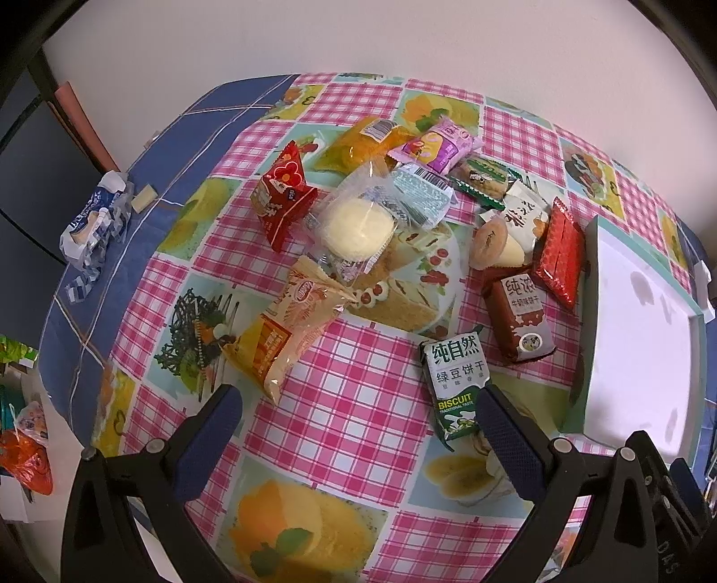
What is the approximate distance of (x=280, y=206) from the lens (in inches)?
7.93

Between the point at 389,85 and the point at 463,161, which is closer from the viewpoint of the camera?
the point at 463,161

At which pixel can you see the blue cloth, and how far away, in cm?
(215, 116), 34.4 cm

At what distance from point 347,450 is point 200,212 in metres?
0.273

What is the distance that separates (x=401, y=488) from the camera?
15.8 cm

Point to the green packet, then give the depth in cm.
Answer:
(456,385), 15.8 cm

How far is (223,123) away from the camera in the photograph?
1.075ft

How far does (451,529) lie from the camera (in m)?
0.141

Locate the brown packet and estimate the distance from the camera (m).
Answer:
[519, 314], 0.173 m

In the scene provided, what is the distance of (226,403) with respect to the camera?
8.9 centimetres

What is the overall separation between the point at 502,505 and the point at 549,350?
121 millimetres

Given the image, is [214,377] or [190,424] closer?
[190,424]

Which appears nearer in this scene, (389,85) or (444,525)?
(444,525)

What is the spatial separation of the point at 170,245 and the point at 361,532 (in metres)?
0.317

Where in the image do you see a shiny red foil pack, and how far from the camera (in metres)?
[560,251], 0.193 metres

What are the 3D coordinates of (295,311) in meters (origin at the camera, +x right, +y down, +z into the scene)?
(-0.038, 0.002, 0.164)

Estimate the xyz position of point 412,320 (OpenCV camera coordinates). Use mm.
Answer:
(40, 10, 200)

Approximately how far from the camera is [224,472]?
164 millimetres

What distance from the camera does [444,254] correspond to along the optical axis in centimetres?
21.9

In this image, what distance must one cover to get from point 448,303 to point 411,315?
31 mm

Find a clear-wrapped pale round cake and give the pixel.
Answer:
(358, 227)

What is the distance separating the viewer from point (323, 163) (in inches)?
9.49

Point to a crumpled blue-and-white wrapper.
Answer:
(96, 219)
